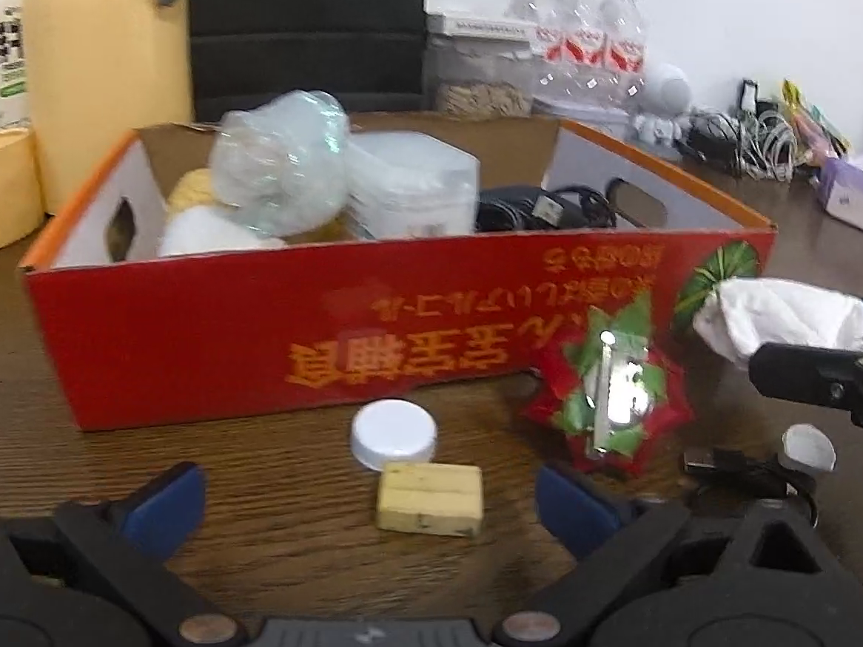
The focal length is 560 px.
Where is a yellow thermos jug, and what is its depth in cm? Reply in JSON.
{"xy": [106, 35], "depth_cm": 32.3}
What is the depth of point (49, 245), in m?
0.175
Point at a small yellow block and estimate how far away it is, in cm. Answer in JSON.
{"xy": [434, 500], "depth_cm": 16.3}
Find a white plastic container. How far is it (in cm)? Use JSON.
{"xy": [414, 185], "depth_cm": 21.4}
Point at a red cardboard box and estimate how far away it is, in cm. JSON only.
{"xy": [151, 339], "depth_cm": 17.7}
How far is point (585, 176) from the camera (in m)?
0.382
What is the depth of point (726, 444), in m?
0.197
